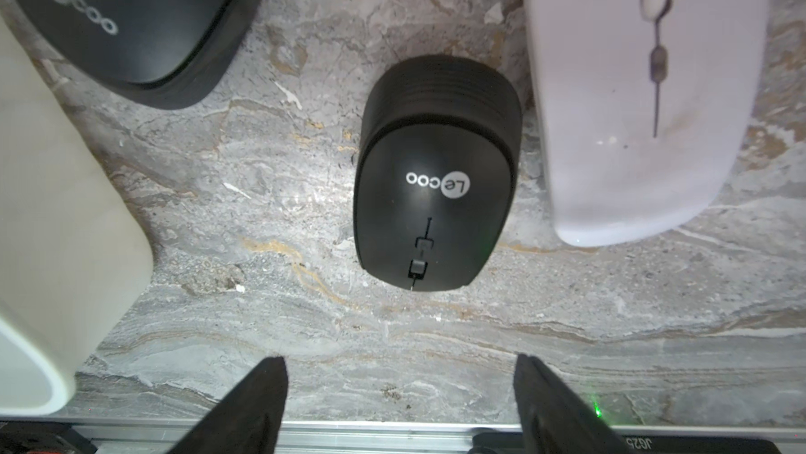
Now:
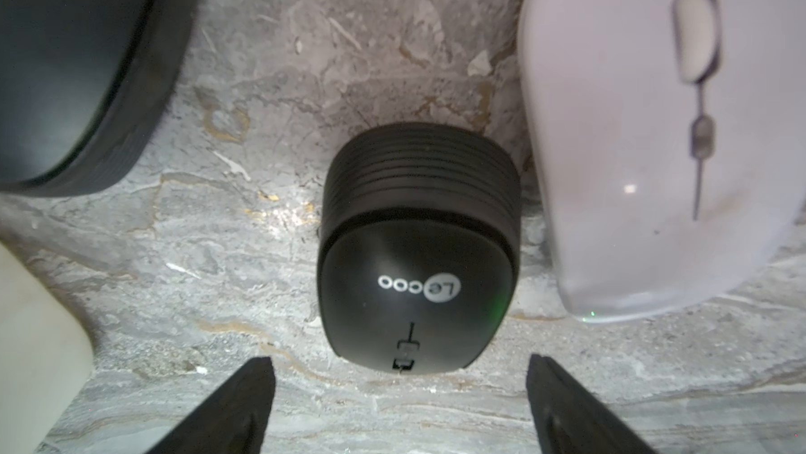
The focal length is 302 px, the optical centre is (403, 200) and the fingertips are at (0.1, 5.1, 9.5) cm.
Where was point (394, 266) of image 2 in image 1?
[419, 163]
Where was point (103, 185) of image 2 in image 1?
[187, 104]
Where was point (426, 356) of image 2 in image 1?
[437, 258]
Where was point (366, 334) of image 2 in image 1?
[390, 234]
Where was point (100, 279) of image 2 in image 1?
[167, 196]
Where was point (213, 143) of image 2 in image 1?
[275, 74]
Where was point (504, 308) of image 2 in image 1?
[504, 212]
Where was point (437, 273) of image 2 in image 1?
[453, 171]
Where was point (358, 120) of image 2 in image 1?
[394, 58]
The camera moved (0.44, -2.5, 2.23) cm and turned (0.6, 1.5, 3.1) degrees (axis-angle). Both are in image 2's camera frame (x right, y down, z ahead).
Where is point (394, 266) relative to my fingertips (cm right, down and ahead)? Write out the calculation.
Match in image 1: (419, 163)
Lens distortion: small
Without the rotation = (419, 163) rotated by (-0.6, -1.5, -3.1) degrees = (409, 166)
Parallax in y = 166 - 266 = -100 px
Pixels from centre = 166 - 200 = -34 px
Depth = (focal length * move down - pixels from centre * move ahead) / parallax = (302 * (-2.5) - (-34) * 2.23) / (-100) = (-755 - (-75.82)) / (-100) = -679.18 / (-100) = 6.8 cm
Right of the camera = (x - centre x) * depth / focal length = (394 - 403) * 6.8 / 302 = -0.2 cm
Down from the camera = (y - centre y) * depth / focal length = (266 - 200) * 6.8 / 302 = 1.5 cm
Offset = (right, down, depth) - fingertips = (-0.2, 1.5, 6.8) - (0.1, 5.1, 9.5) = (-0.3, -3.6, -2.7) cm
If I closed now, would that point be between the fingertips? no
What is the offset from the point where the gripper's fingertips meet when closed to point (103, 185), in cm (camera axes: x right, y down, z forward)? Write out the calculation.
Match in image 1: (187, 104)
Lens distortion: small
Without the rotation = (187, 104) rotated by (-0.6, -1.5, -3.1) degrees = (171, 118)
Parallax in x = 171 - 103 = 68 px
Pixels from centre = 171 - 403 = -232 px
Depth = (focal length * move right - pixels from centre * move ahead) / parallax = (302 * 0.44 - (-232) * 2.23) / 68 = (132.88 - (-517.36)) / 68 = 650.24 / 68 = 9.6 cm
Right of the camera = (x - centre x) * depth / focal length = (103 - 403) * 9.6 / 302 = -9.5 cm
Down from the camera = (y - centre y) * depth / focal length = (185 - 200) * 9.6 / 302 = -0.5 cm
Offset = (right, down, depth) - fingertips = (-9.5, -0.5, 9.6) - (0.1, 5.1, 9.5) = (-9.6, -5.6, 0.1) cm
If I closed now, would that point be between the fingertips? no
